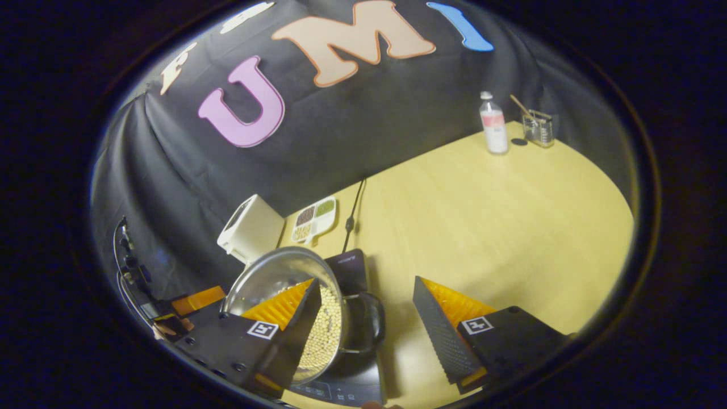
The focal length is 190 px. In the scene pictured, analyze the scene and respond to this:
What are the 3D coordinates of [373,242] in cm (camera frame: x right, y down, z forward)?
(2.0, 7.9, 37.7)

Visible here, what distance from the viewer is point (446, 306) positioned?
9.2 cm

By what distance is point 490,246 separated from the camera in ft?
0.775

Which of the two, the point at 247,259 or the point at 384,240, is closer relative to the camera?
the point at 384,240

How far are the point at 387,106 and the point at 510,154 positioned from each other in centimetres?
35.7

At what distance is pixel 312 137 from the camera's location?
453 millimetres

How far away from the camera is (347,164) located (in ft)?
1.735

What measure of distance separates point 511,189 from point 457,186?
12.7 cm

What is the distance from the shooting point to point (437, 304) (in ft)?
0.300

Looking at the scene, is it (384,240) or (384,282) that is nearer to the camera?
(384,282)

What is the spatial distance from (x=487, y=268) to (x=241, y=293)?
1.449 feet

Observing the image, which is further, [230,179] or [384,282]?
[230,179]

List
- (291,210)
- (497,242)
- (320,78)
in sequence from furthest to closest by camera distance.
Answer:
1. (291,210)
2. (320,78)
3. (497,242)

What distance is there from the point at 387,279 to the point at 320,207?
344 millimetres

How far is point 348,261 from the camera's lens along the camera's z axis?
11.76 inches

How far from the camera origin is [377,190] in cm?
50.7

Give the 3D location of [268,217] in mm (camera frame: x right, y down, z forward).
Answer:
(-320, 32, 553)

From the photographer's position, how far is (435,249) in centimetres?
29.1

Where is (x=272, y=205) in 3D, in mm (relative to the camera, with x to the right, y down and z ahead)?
(-336, -13, 608)

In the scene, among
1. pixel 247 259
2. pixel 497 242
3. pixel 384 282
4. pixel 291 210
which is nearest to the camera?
pixel 497 242

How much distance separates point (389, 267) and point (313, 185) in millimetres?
394

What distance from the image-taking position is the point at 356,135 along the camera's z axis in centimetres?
46.3

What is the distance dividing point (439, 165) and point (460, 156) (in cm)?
6.9
